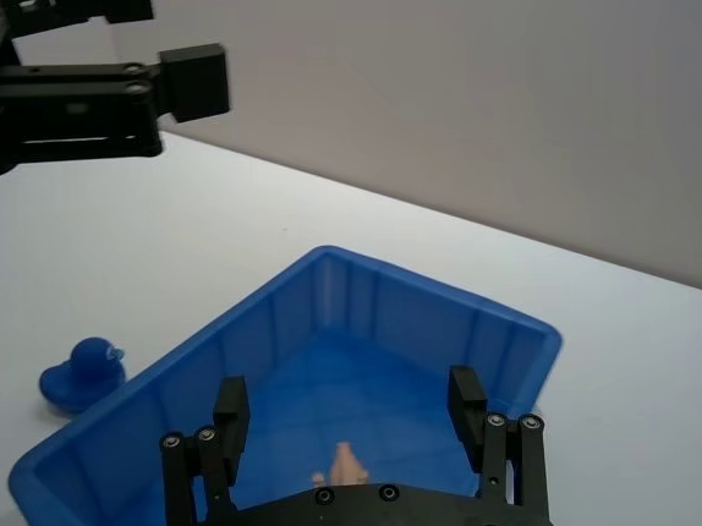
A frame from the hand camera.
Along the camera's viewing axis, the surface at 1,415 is 12.5 in out.
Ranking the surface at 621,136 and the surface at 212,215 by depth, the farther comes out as the surface at 212,215.
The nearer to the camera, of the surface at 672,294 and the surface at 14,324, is the surface at 14,324.
